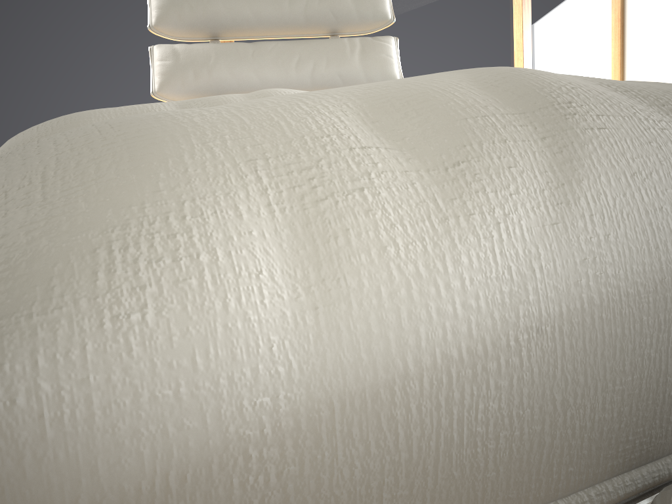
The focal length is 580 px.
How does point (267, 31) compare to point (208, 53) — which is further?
point (267, 31)

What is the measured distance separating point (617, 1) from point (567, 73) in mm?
716

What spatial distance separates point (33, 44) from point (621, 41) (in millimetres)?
3551

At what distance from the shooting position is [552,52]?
3.54 metres

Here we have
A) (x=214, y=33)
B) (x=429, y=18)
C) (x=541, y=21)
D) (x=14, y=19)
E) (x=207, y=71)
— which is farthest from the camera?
(x=541, y=21)

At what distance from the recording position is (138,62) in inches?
87.7

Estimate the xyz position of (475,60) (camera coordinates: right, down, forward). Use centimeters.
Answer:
(77, -96, 319)

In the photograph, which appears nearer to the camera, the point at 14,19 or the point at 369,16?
the point at 369,16

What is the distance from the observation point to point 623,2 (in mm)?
3857

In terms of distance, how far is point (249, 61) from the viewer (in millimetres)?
1268

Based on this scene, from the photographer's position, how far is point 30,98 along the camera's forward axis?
6.70ft

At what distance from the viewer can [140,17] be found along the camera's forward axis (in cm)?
222

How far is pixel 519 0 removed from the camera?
3.34 metres

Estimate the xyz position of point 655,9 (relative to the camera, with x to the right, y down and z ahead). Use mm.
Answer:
(2114, -1487, 3845)

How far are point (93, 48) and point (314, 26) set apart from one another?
1.17 meters

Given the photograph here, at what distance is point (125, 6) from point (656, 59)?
3.41m

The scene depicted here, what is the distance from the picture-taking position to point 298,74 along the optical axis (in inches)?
50.6

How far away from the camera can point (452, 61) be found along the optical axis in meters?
3.10

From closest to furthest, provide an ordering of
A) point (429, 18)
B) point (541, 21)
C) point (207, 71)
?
point (207, 71) → point (429, 18) → point (541, 21)

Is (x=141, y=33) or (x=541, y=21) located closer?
(x=141, y=33)

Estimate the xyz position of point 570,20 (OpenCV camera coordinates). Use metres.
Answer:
(1.46, -1.33, 3.61)

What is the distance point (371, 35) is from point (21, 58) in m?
1.53

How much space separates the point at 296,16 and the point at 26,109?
1.22 metres
